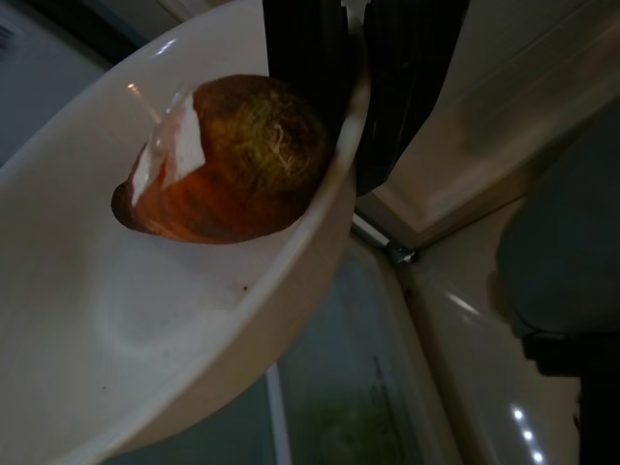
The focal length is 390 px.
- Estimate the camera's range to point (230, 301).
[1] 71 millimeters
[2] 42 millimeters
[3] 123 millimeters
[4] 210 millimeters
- 3
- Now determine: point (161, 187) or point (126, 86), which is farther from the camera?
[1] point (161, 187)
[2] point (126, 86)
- 2
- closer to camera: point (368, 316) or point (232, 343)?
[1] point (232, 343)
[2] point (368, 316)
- 1
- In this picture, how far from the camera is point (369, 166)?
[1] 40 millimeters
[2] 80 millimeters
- 2
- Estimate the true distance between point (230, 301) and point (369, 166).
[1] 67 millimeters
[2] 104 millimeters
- 1
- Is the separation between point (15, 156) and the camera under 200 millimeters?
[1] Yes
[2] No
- 1
